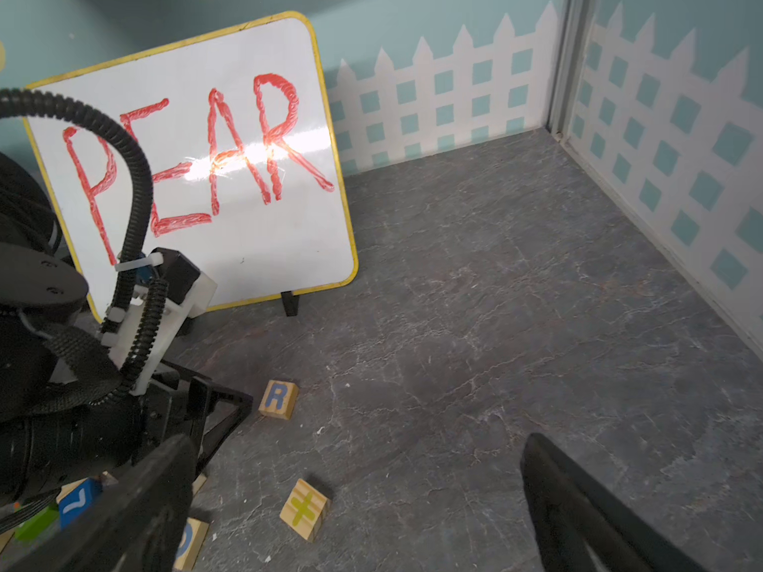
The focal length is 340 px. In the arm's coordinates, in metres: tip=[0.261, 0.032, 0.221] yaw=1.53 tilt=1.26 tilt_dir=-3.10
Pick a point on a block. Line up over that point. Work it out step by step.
Block: at (307, 505)
Where the gripper would land: (425, 567)
Offset right in the image ≈ -0.089 m
Offset up in the image ≈ 0.035 m
Image right, in the arm's axes = (cos(yaw), sin(yaw)) = (cos(1.53), sin(1.53)) = (0.041, 0.999)
Image up, in the arm's axes = (-sin(yaw), cos(yaw)) = (-0.999, 0.041)
Move = offset right × image right + offset up × image up = -0.089 × (0.041, 0.999) + 0.035 × (-0.999, 0.041) = (-0.039, -0.087) m
Target = tip + move = (0.261, 0.032) + (-0.039, -0.087) = (0.222, -0.055) m
Distance to move = √((-0.039)² + (-0.087)²) = 0.095 m
Lined up before moving (within 0.02 m)? 0.095 ≥ 0.02, so no
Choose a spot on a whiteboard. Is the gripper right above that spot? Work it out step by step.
Whiteboard: at (264, 233)
Where the gripper would land: (425, 567)
Offset right in the image ≈ -0.148 m
Offset up in the image ≈ 0.283 m
Image right, in the arm's axes = (cos(yaw), sin(yaw)) = (cos(1.53), sin(1.53)) = (0.041, 0.999)
Image up, in the arm's axes = (-sin(yaw), cos(yaw)) = (-0.999, 0.041)
Move = offset right × image right + offset up × image up = -0.148 × (0.041, 0.999) + 0.283 × (-0.999, 0.041) = (-0.289, -0.136) m
Target = tip + move = (0.261, 0.032) + (-0.289, -0.136) = (-0.028, -0.104) m
Distance to move = √((-0.289)² + (-0.136)²) = 0.319 m
Lined up (within 0.02 m)? 0.319 ≥ 0.02, so no
